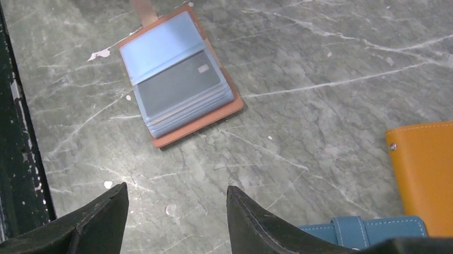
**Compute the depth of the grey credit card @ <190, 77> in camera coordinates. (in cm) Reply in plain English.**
Along the camera's viewing axis, the grey credit card @ <190, 77> is 30.8 centimetres out.

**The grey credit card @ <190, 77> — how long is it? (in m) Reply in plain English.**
The estimate for the length of the grey credit card @ <190, 77> is 0.085 metres.

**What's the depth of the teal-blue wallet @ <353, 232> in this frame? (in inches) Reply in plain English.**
The distance from the camera to the teal-blue wallet @ <353, 232> is 8.8 inches.

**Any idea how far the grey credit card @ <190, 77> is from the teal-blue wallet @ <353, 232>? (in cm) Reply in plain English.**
The vector from the grey credit card @ <190, 77> to the teal-blue wallet @ <353, 232> has a length of 21.1 centimetres.

